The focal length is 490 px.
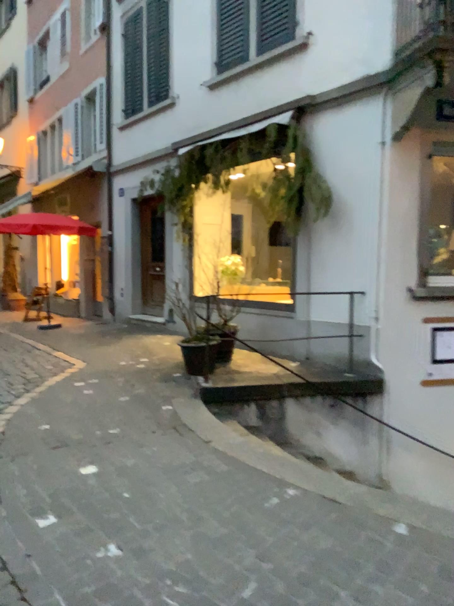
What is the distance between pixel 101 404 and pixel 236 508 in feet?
7.62

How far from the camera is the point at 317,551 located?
224 centimetres

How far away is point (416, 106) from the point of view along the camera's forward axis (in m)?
4.48

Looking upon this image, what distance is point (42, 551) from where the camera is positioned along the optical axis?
2303 millimetres

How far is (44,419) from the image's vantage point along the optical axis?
4223mm

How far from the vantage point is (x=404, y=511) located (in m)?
2.62

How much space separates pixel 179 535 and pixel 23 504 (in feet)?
3.21

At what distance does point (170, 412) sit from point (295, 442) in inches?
44.7

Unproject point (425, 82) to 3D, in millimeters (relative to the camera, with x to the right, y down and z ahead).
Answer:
(1770, -1891, 4387)

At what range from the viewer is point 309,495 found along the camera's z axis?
281 centimetres

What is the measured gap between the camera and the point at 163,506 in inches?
105

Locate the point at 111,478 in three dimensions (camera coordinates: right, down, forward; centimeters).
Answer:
(-71, 112, 305)

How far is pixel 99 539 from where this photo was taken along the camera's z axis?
2.38 metres

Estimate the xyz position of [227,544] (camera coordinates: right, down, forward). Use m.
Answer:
(0.00, 1.16, 2.31)

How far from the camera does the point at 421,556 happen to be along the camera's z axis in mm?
2199
